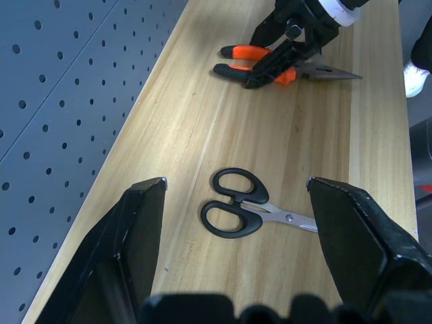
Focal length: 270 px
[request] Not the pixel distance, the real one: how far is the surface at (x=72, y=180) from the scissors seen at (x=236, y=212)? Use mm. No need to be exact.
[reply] approx. 151mm
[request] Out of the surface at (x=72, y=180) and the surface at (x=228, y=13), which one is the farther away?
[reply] the surface at (x=228, y=13)
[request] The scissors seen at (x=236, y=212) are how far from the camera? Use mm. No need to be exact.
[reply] approx. 240mm
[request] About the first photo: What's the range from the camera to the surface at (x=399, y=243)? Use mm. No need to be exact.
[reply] approx. 63mm
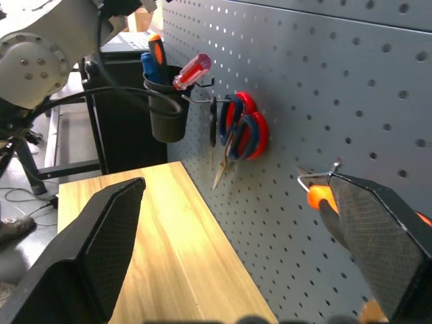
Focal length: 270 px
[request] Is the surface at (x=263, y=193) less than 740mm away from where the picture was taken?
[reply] yes
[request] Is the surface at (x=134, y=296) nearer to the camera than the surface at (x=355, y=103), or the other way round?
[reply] the surface at (x=355, y=103)
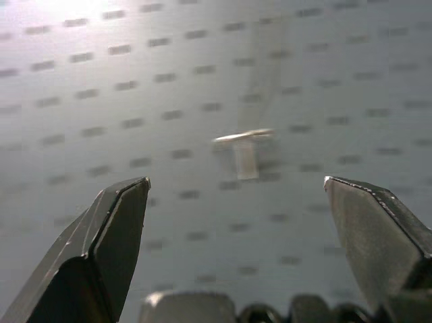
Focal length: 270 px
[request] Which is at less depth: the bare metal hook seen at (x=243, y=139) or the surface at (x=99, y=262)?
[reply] the surface at (x=99, y=262)
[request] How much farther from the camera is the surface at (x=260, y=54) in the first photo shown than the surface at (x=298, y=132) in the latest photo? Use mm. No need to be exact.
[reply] 149mm
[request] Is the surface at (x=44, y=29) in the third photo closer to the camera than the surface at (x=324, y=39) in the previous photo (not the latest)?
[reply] yes
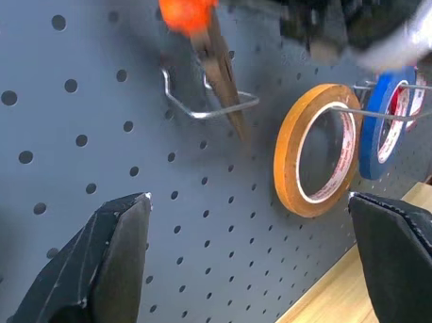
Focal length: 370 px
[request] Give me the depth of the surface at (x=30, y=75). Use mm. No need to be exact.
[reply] approx. 152mm
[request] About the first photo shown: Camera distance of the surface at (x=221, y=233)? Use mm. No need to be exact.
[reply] approx. 233mm
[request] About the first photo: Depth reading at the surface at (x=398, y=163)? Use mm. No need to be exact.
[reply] approx. 263mm
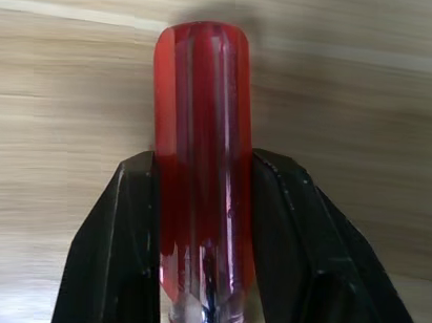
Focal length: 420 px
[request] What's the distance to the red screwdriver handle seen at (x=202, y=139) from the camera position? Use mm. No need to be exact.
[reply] approx. 92mm
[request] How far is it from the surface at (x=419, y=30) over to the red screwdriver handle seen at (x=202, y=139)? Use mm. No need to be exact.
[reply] approx. 75mm
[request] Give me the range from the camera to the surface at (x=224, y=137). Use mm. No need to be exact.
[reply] approx. 93mm
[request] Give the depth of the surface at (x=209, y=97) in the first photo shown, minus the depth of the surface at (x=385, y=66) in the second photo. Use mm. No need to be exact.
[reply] 131mm
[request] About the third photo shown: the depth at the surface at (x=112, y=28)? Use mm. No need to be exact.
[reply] approx. 171mm
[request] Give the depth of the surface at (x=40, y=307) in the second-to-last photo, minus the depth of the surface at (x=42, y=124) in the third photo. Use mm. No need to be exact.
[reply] -102mm
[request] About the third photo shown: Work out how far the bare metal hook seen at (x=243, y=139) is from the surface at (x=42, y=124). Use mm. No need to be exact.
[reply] approx. 124mm
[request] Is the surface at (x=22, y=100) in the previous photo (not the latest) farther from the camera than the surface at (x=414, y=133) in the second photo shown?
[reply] no
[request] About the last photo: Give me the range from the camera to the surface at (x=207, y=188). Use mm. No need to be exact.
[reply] approx. 92mm
